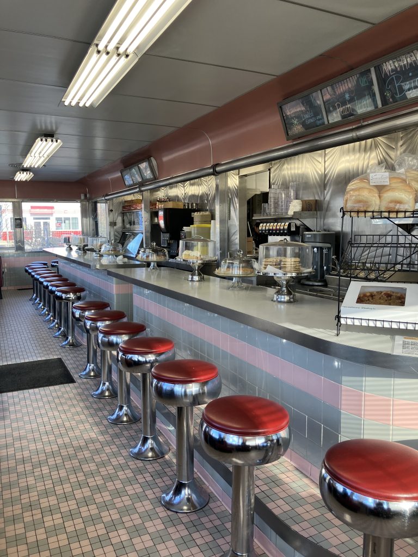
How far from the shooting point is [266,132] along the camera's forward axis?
4707 mm

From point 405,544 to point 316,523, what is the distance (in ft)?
1.20

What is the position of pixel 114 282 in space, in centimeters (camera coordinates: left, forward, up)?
(114, 530, -5)

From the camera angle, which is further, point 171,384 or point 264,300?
point 264,300

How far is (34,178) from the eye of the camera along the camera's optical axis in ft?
37.5

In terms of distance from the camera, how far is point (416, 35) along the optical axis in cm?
284

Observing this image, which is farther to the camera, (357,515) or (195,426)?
(195,426)

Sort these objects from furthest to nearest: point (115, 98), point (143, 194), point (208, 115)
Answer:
point (143, 194) > point (208, 115) > point (115, 98)

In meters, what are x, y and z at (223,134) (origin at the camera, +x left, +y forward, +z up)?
(-0.19, 5.52, 1.79)

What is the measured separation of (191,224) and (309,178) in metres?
3.00

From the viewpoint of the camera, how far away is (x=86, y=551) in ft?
6.98

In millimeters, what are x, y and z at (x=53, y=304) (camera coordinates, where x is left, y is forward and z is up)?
(2539, 7215, -430)

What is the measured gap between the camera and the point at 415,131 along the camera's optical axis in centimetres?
369

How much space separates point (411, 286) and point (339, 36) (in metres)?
1.97

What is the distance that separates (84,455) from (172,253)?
5141 mm

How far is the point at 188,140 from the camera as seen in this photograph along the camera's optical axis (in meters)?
6.39

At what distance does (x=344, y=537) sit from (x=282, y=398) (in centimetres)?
80

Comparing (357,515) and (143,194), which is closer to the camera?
(357,515)

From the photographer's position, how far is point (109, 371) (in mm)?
4059

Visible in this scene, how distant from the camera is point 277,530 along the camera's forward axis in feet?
6.61

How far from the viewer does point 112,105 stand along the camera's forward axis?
461cm

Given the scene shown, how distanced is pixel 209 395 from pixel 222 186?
4108 mm

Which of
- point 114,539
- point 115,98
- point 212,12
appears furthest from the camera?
point 115,98
